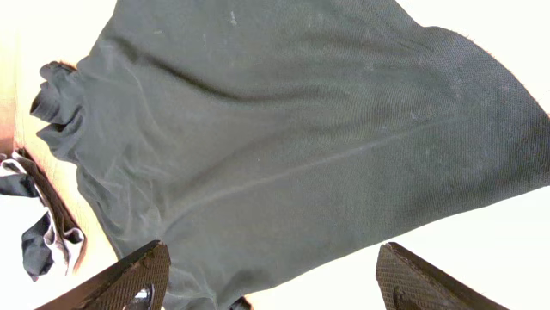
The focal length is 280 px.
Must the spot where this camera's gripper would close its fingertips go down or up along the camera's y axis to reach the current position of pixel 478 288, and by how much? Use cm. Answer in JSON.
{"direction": "down", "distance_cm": 7.1}

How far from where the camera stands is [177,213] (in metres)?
0.400

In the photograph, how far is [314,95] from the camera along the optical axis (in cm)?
23.8

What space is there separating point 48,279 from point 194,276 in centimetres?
51.4

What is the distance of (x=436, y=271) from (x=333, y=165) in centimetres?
18.1

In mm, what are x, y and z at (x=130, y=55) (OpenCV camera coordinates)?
(-180, -124, 350)

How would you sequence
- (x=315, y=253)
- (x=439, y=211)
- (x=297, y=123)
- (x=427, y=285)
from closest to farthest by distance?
(x=427, y=285), (x=439, y=211), (x=297, y=123), (x=315, y=253)

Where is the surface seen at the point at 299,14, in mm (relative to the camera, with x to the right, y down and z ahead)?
(22, -112, 224)

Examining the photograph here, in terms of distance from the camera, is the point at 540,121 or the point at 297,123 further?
the point at 297,123

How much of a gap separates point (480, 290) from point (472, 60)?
0.175 meters

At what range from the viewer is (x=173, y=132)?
1.152 feet

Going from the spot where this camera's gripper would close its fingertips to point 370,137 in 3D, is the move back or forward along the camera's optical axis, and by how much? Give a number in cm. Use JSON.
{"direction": "forward", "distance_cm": 13.0}

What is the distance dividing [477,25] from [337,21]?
90 mm

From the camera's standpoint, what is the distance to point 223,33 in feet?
0.877

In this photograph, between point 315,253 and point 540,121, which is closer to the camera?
point 540,121

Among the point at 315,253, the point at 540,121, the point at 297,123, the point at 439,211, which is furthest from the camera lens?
the point at 315,253

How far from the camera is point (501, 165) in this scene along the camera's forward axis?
0.185 meters

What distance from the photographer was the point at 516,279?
0.200 meters

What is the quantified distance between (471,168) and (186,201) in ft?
1.060

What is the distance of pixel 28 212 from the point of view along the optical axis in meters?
0.586

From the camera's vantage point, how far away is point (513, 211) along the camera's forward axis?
189 mm

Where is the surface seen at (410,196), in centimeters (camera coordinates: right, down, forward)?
(11.0, 3.4, 22.3)

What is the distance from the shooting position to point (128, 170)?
437 mm

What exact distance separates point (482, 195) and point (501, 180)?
0.016m

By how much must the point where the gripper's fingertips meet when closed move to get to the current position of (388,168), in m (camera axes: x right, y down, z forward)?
(0.093, -0.023, 0.130)

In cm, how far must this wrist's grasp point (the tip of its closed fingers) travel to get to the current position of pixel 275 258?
24.6

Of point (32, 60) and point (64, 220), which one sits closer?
point (32, 60)
